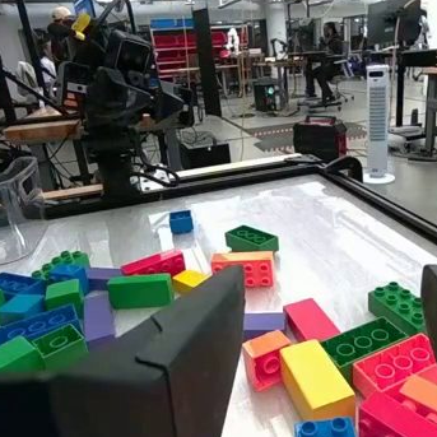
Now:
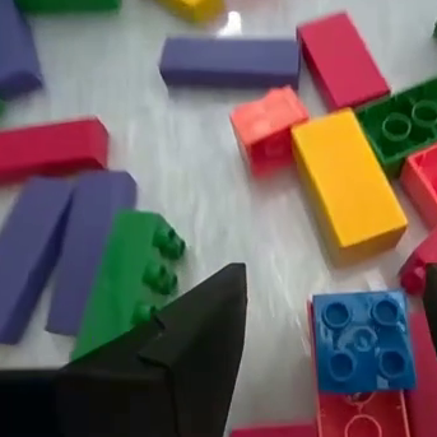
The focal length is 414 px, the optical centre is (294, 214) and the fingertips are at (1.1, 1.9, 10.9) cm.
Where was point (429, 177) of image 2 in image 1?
[368, 373]
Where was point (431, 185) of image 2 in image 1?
[369, 377]
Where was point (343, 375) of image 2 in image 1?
out of view
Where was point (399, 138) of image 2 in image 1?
[347, 354]
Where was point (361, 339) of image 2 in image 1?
out of view
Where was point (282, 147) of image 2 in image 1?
[275, 366]
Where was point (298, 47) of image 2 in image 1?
[284, 316]
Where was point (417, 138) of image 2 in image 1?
[358, 354]
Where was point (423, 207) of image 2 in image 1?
[366, 391]
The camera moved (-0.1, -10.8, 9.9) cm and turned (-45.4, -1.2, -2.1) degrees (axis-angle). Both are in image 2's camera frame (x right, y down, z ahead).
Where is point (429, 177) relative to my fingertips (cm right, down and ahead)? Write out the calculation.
Match in image 1: (368, 373)
Lens distortion: small
Without the rotation = (368, 373) rotated by (45.4, 1.2, 2.1) degrees = (380, 29)
Disparity in y = 29 − 177 = -148 px
Pixels from centre = 29 − 214 = -185 px
Depth = (focal length × move down − pixels from centre × move ahead) / disparity = (414 × (-10.8) − (-185) × 9.9) / (-148) = (-4471.2 − (-1831.5)) / (-148) = -2639.7 / (-148) = 17.8 cm
Right of the camera = (x − centre x) × depth / focal length = (429 − 294) × 17.8 / 414 = 5.8 cm
Down from the camera = (y − centre y) × depth / focal length = (177 − 214) × 17.8 / 414 = -1.6 cm
From the fingertips = (right, down, depth) − fingertips = (5.8, -1.6, 17.8) − (1.1, 1.9, 10.9) = (4.7, -3.5, 6.9) cm
Would the fingertips close on that exact spot? no
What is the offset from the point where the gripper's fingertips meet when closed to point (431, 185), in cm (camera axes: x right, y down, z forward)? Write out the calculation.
Match in image 1: (369, 377)
Lens distortion: small
Without the rotation = (369, 377) rotated by (45.4, 1.2, 2.1) degrees = (380, 34)
Disparity in y = 34 − 185 = -151 px
Pixels from centre = 34 − 214 = -180 px
Depth = (focal length × move down − pixels from centre × move ahead) / disparity = (414 × (-10.8) − (-180) × 9.9) / (-151) = (-4471.2 − (-1782)) / (-151) = -2689.2 / (-151) = 17.8 cm
Right of the camera = (x − centre x) × depth / focal length = (431 − 294) × 17.8 / 414 = 5.9 cm
Down from the camera = (y − centre y) × depth / focal length = (185 − 214) × 17.8 / 414 = -1.2 cm
From the fingertips = (right, down, depth) − fingertips = (5.9, -1.2, 17.8) − (1.1, 1.9, 10.9) = (4.8, -3.1, 6.9) cm
Would the fingertips close on that exact spot? no
